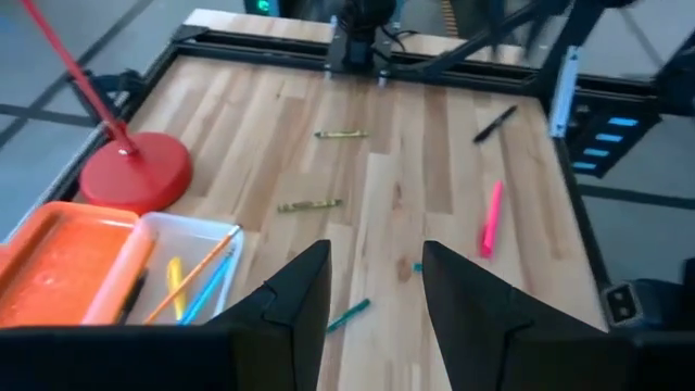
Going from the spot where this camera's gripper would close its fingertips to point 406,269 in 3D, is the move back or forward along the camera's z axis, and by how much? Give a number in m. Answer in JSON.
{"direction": "forward", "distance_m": 0.348}

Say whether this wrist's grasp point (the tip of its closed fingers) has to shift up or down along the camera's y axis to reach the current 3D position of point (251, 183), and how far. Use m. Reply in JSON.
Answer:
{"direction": "up", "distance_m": 0.042}

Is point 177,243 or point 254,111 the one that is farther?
point 254,111

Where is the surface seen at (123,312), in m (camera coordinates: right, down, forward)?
(-0.258, 0.130, 0.397)

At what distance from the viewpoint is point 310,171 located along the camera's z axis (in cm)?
54.7

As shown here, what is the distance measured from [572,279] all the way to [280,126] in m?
0.49

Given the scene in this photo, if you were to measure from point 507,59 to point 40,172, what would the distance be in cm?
191.2

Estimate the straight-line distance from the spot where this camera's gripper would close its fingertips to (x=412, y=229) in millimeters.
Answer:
393

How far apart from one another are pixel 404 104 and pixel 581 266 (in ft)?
1.27

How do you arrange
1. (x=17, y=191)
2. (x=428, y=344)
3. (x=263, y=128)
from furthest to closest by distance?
(x=17, y=191) > (x=263, y=128) > (x=428, y=344)

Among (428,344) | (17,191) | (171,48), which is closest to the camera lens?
(428,344)

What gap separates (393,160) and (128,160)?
0.39 metres

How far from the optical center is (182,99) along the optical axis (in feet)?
2.06

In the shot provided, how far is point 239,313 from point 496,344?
0.155ft

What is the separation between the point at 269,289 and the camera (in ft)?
0.24

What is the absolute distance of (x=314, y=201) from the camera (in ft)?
1.68

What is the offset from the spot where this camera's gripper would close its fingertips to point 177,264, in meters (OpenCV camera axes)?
(-0.223, 0.063, 0.323)

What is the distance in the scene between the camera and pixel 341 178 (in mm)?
541

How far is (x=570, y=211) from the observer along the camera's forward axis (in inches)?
20.88

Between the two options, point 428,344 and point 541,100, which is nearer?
point 428,344

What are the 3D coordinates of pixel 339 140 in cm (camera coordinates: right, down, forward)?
(-1.8, -9.7, 58.9)

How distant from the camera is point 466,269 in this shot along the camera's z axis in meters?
0.08

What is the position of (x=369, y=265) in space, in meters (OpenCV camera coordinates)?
(0.026, 0.087, 0.458)

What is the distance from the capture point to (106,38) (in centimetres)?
214.0

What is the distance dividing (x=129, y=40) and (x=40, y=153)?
92.3 cm

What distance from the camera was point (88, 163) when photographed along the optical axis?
0.49 meters

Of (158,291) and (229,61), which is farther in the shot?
(229,61)
